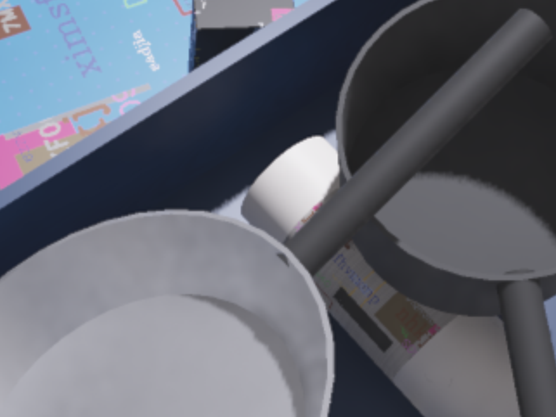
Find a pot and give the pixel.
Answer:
(513, 206)

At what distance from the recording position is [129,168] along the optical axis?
0.64 m

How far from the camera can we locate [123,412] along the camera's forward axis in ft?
1.71

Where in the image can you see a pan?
(135, 405)

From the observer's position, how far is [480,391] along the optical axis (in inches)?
23.59

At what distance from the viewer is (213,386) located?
513mm
